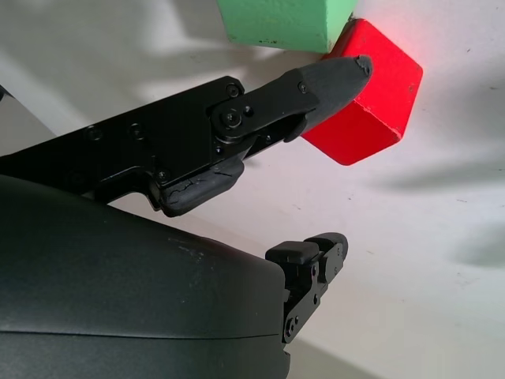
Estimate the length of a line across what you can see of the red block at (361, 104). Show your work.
True size: about 7.1 cm
Edges: (343, 164), (383, 35)
Apparent size = sqrt((383 - 343)^2 + (164 - 35)^2) = 135 px
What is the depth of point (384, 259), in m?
0.433
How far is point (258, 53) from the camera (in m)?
0.207
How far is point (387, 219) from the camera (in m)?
0.328
